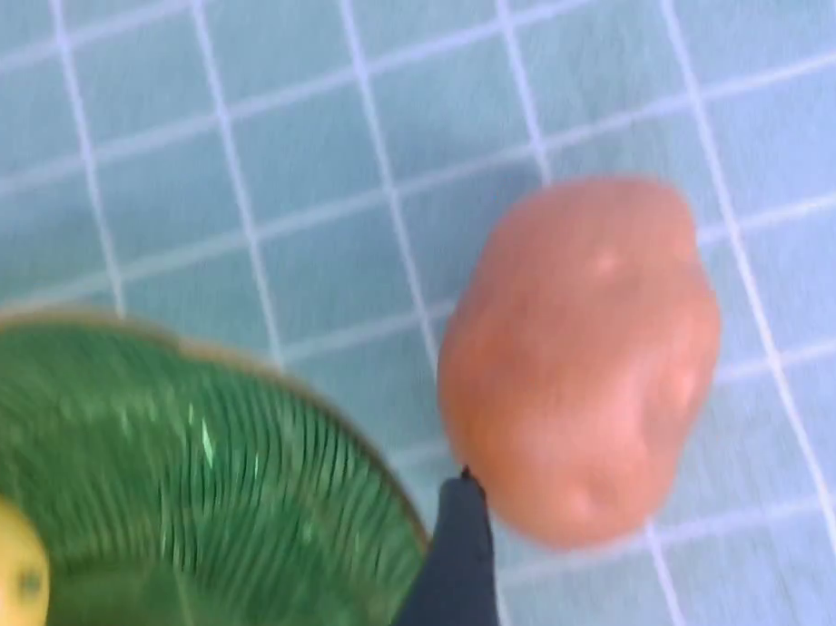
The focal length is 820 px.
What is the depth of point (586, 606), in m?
0.245
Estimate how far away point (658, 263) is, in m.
0.197
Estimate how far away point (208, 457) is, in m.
0.243
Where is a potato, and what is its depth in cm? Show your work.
Position in the image: (580, 363)
Edge pixels: (511, 528), (647, 178)
Size in the image = √((647 − 511)² + (528 − 178)²) = 375 px
Real size ≈ 9.5 cm
Distance from the camera = focal length × real size ÷ size in the image = 820 × 9.5 ÷ 375 = 20.8 cm
